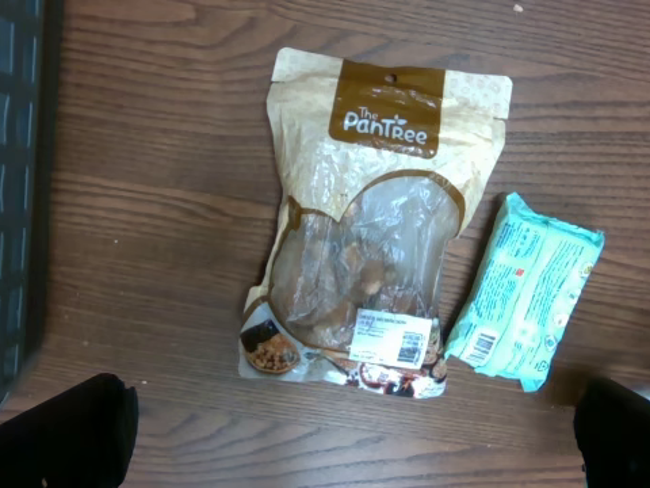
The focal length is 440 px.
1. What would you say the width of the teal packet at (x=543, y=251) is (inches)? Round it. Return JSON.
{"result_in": 3}
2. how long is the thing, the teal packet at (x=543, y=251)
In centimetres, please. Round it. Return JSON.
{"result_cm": 12}
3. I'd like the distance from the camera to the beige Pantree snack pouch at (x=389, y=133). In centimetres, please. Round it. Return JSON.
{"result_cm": 28}
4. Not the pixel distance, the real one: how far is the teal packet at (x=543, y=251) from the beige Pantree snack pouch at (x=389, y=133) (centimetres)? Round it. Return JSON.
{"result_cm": 13}
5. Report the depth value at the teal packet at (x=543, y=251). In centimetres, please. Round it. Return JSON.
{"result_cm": 29}
